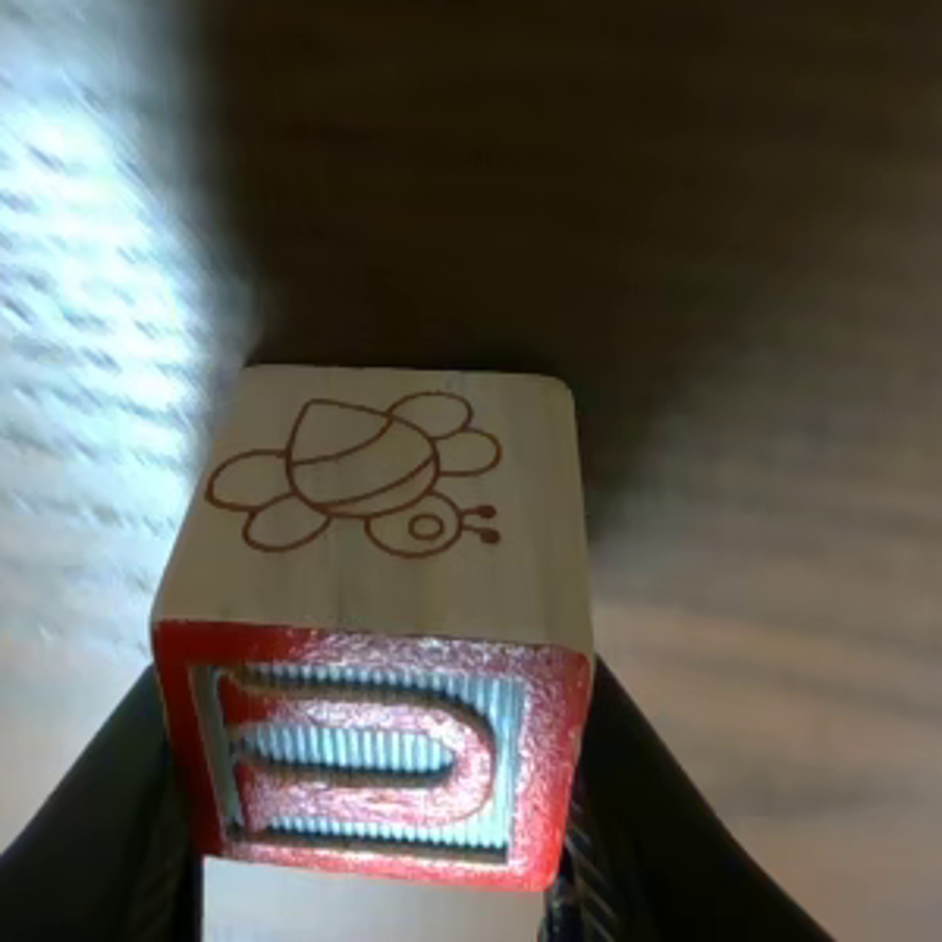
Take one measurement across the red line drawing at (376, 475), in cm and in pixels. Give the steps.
True size ≈ 2.1 cm
Opposite edges: (211, 475), (475, 475)
Size in pixels = 475 − 211 = 264 px
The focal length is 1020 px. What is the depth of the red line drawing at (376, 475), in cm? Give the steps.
Distance = focal length × true size ÷ size in pixels = 1020 × 2.1 ÷ 264 = 8.1 cm
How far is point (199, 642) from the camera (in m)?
0.070
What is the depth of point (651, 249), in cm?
8.2
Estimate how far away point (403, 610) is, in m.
0.069
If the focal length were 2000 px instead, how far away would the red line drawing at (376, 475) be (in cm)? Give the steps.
Distance = focal length × true size ÷ size in pixels = 2000 × 2.1 ÷ 264 = 15.9 cm
